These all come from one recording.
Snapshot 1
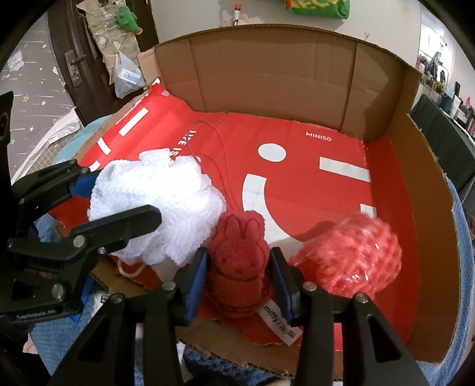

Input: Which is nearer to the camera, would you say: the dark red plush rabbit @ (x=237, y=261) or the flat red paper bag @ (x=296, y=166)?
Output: The dark red plush rabbit
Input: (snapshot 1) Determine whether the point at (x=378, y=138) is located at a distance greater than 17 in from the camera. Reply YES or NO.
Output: NO
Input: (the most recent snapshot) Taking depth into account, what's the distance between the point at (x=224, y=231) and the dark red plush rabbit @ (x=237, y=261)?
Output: ~0.9 in
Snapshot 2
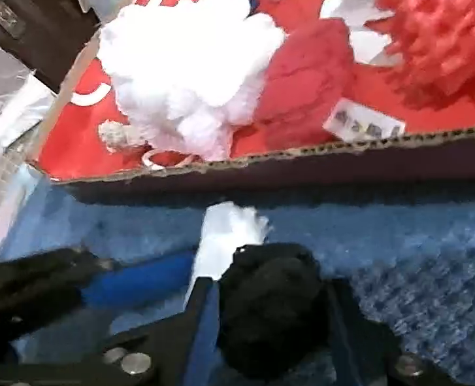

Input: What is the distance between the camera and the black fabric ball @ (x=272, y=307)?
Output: ~4.6 in
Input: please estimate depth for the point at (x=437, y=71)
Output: ~4.4 in
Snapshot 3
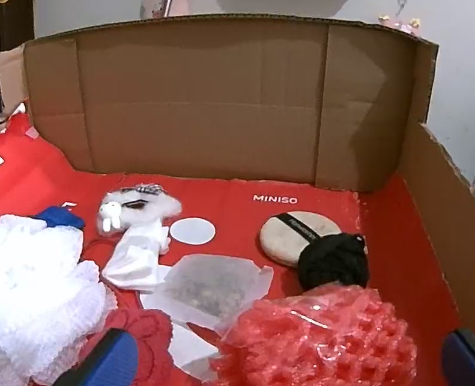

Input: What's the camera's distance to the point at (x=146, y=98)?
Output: ~11.8 in
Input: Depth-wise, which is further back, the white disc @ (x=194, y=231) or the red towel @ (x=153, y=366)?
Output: The white disc
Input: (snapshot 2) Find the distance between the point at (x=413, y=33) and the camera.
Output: ~4.3 in
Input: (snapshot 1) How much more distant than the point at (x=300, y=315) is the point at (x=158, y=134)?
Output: ~6.5 in
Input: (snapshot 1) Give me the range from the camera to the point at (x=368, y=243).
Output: ~3.0 in
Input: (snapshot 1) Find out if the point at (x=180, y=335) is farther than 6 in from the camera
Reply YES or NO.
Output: NO
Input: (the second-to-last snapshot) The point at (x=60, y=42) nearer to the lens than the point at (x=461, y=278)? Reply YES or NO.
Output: NO
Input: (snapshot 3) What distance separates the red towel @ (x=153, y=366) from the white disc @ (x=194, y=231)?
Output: ~5.2 in
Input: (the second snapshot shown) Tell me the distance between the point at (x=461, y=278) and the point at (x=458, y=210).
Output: ~0.9 in
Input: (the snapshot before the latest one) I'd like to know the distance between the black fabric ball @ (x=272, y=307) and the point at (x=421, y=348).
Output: ~1.8 in
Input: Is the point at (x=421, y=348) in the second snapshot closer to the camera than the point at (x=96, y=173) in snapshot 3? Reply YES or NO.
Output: YES
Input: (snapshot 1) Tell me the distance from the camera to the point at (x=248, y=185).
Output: ~6.7 in
